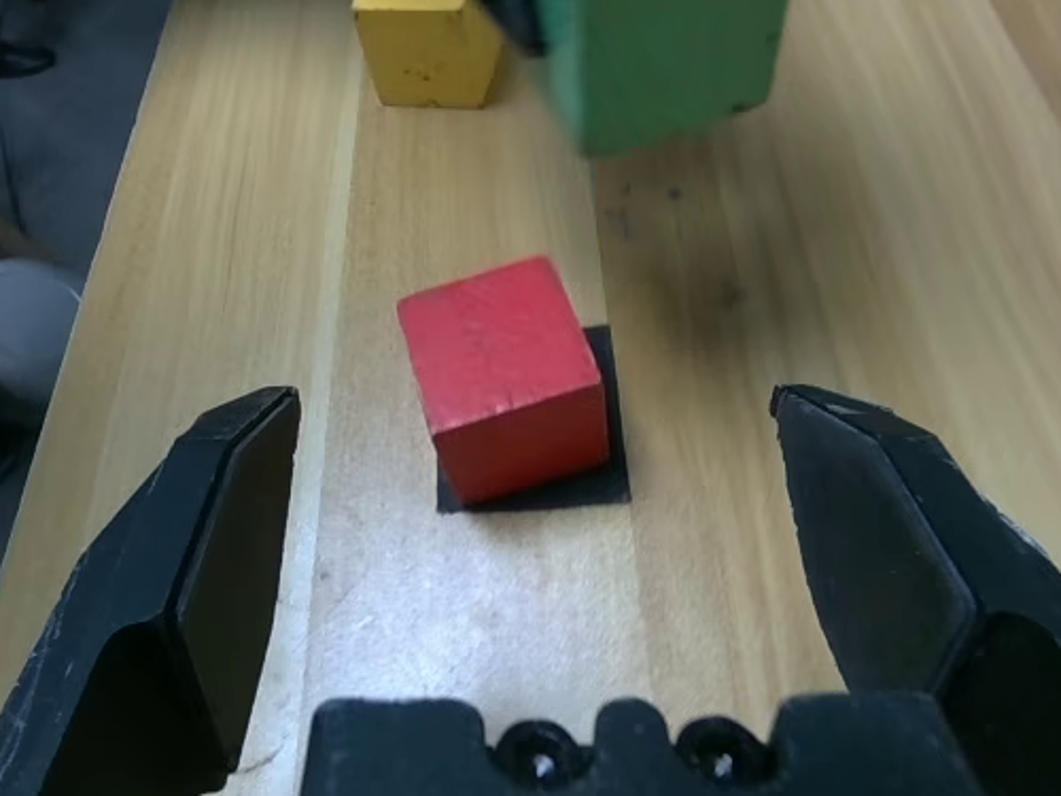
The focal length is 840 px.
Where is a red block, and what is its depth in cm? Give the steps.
Pixel: (501, 372)
Edges: (476, 275), (541, 484)
Apparent span = sqrt((541 - 476)^2 + (484 - 275)^2) = 219 px
Physical span: about 5.4 cm
Depth = focal length * physical span / apparent span = 840 * 5.4 / 219 = 20.7 cm
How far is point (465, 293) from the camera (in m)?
0.20
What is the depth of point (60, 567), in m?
0.22
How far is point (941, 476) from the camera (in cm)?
9.2
